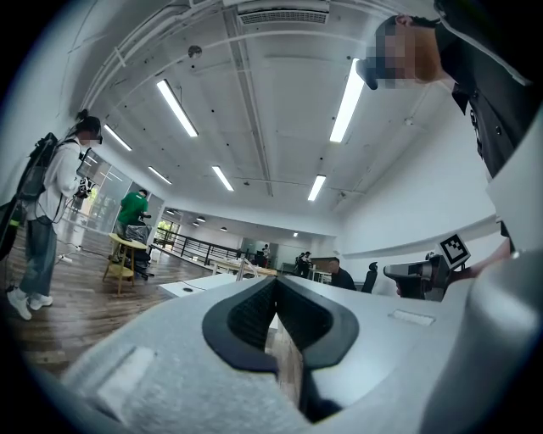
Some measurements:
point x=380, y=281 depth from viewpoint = 2.02 m
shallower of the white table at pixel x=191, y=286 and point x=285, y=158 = the white table at pixel x=191, y=286
